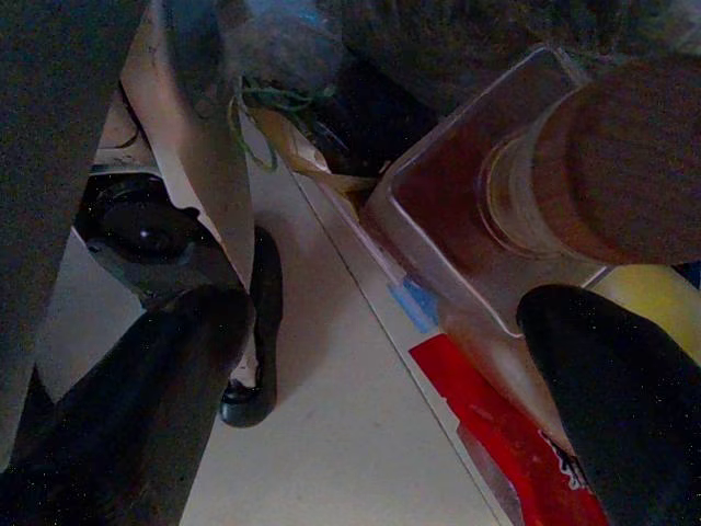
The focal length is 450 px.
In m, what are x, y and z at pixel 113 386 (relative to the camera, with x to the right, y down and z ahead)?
(-0.034, 0.018, 0.063)

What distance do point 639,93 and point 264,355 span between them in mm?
494

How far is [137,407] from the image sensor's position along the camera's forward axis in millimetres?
61

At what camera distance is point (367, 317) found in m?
0.532

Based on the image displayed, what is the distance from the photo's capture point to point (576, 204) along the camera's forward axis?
0.237 feet

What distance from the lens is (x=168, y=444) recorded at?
2.59 inches

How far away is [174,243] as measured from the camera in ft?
0.797

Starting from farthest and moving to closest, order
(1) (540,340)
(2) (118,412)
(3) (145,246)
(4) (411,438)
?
(4) (411,438) → (3) (145,246) → (1) (540,340) → (2) (118,412)

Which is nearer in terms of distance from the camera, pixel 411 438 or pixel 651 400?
pixel 651 400

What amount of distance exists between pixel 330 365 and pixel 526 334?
0.446m

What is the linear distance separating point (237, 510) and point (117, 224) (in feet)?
1.365

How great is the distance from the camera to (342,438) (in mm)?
522

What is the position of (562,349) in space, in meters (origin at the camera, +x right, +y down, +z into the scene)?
(0.041, 0.017, 0.085)

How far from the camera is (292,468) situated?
20.42 inches

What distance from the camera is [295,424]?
522 mm

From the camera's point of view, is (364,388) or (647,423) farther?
(364,388)

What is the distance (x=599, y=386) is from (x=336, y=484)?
20.15 inches

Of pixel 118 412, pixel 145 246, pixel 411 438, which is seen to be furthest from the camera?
pixel 411 438

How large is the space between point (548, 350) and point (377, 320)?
44.6cm

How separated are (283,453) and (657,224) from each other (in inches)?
20.58

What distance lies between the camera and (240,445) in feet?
1.699

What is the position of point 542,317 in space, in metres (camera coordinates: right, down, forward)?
(0.040, 0.012, 0.093)

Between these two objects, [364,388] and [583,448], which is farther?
[364,388]
